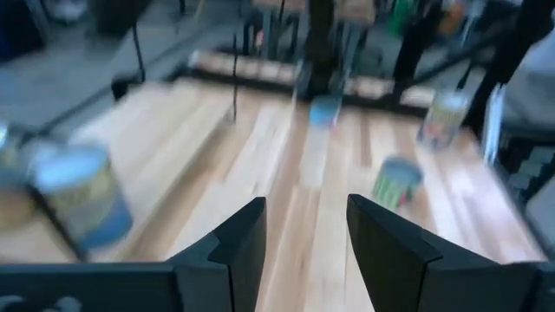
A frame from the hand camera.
### Ignoring left-right and up-down, how far ahead of the fingers along the gripper's axis is the can located at column 74, row 180?
a. 47 centimetres
b. 12 centimetres
c. 24 centimetres
b. 12 centimetres

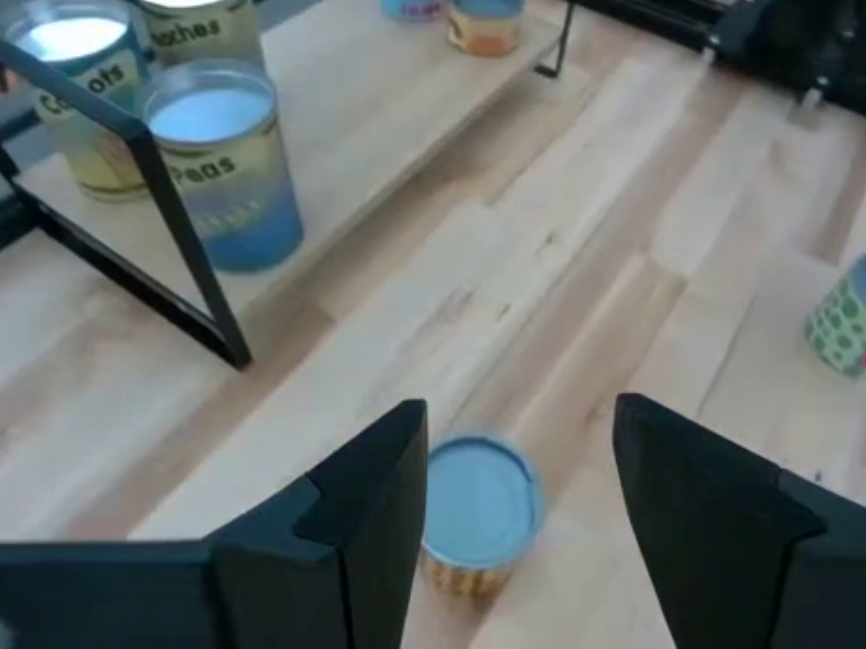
### Ignoring left-right and up-down, how far ahead of the fingers along the gripper's axis is the shelf board located at column 384, row 91?
a. 41 centimetres
b. 22 centimetres
c. 12 centimetres
a. 41 centimetres

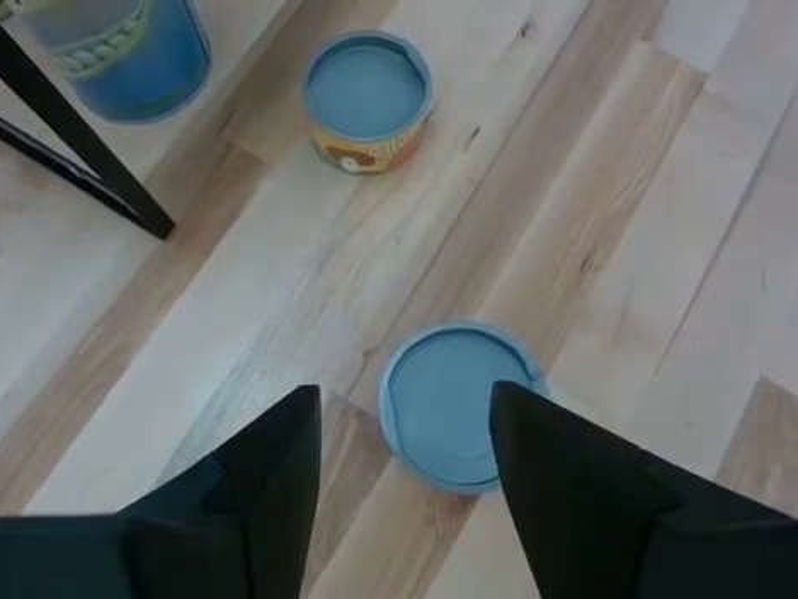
### Ignoring left-right and up-down, how far ahead of the fingers along the gripper's axis is the small blue can located at column 128, row 48?
a. 14 centimetres
b. 8 centimetres
c. 25 centimetres
d. 4 centimetres
a. 14 centimetres

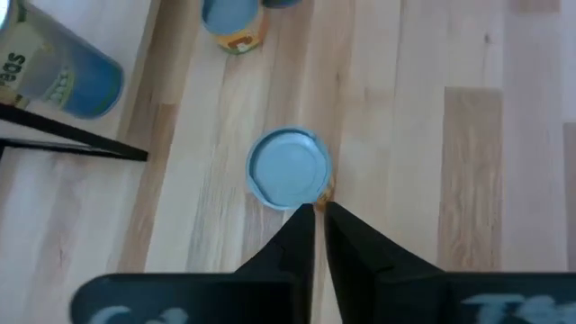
### Ignoring left-right and up-down, how far ahead of the fingers along the gripper's axis is the can located at column 289, row 161?
a. 45 centimetres
b. 23 centimetres
c. 12 centimetres
c. 12 centimetres

